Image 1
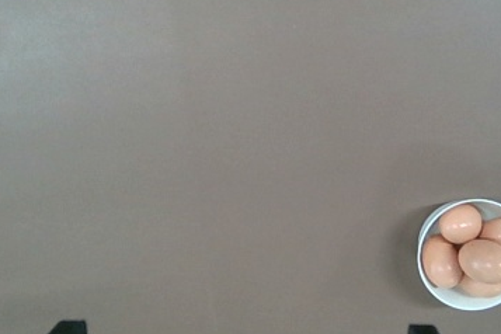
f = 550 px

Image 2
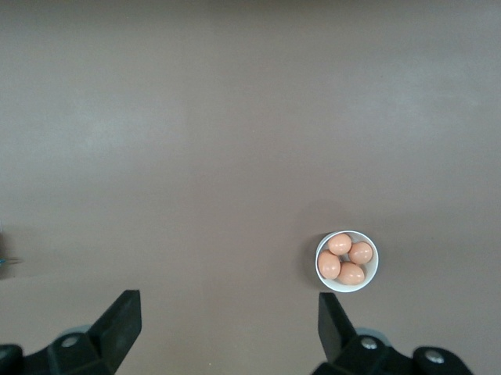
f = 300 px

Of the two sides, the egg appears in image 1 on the right.
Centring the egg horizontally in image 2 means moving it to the left.
